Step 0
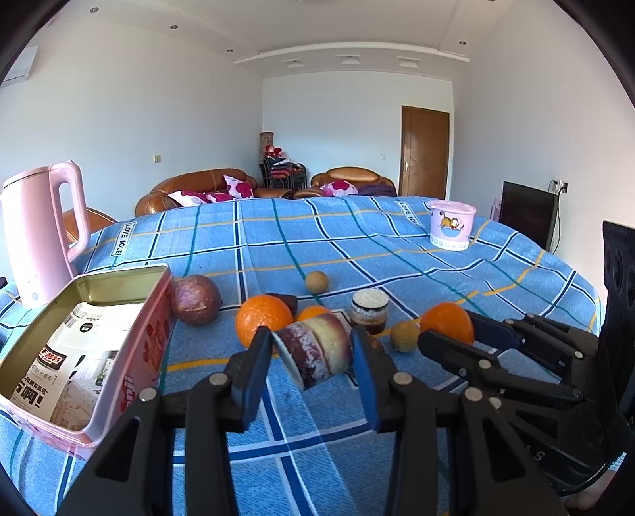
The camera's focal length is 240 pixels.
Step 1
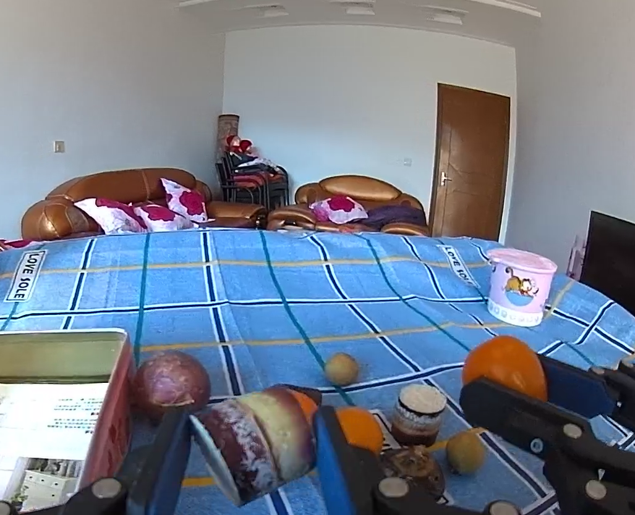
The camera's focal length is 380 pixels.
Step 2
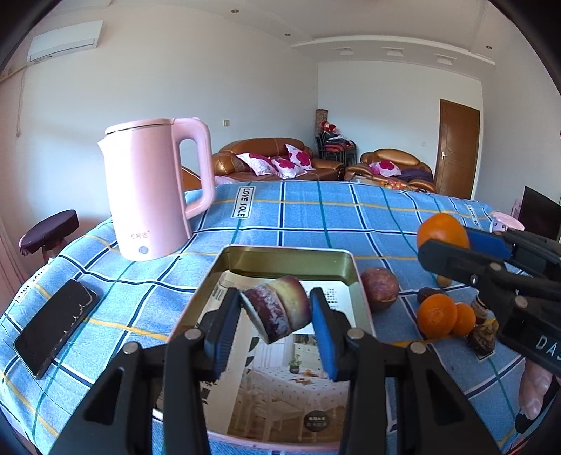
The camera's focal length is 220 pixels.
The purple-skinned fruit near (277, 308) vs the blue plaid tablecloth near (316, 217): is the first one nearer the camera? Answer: Yep
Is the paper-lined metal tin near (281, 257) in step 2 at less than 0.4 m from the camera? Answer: Yep
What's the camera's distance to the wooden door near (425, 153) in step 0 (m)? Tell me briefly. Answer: 3.57 m from the camera.
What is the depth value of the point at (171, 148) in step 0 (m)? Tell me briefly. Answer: Roughly 2.29 m from the viewpoint.
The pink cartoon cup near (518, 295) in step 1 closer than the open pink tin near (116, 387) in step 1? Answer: Nope
